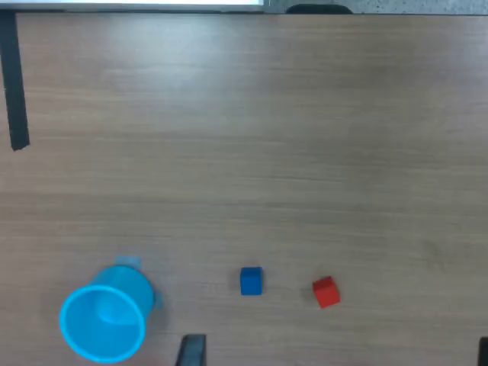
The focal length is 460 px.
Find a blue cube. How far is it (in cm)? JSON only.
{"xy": [251, 281], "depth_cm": 56.3}
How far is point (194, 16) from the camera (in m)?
0.513
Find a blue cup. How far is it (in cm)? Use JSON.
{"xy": [105, 316], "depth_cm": 61.1}
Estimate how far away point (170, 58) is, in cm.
52.6
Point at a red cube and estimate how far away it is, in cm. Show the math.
Location: (325, 291)
Opposite edges: (320, 278), (332, 305)
Size in the image = sqrt((332 - 320)^2 + (305 - 278)^2) = 30 px
Real size: about 3.5 cm
Depth = focal length * real size / size in the image = 460 * 3.5 / 30 = 53.7 cm
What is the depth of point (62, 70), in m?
0.538
